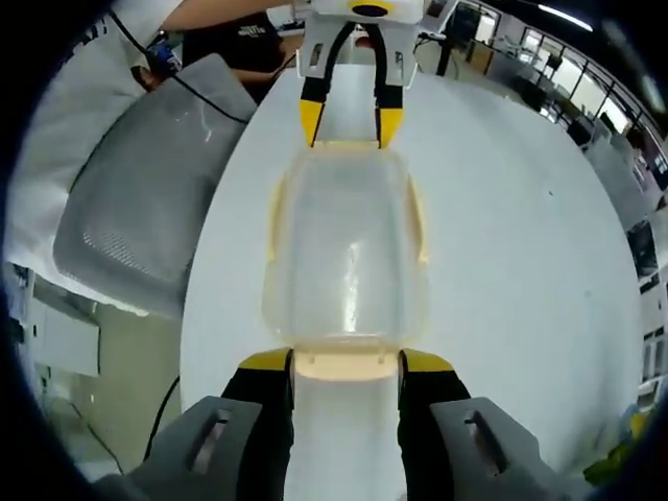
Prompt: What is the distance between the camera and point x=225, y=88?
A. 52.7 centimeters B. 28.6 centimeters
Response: B.

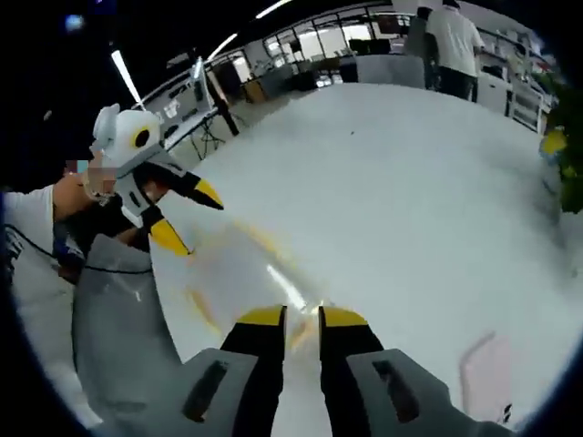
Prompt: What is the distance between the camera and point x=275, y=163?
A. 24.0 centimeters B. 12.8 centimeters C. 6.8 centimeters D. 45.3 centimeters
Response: D.

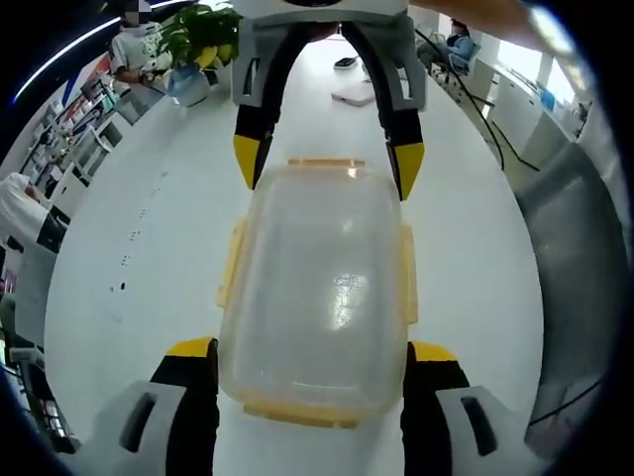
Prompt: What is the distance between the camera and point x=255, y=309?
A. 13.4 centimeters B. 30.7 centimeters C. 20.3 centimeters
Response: A.

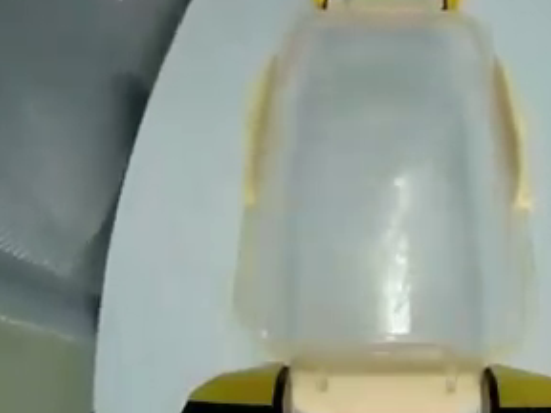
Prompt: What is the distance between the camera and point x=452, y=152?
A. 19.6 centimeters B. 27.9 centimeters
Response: A.

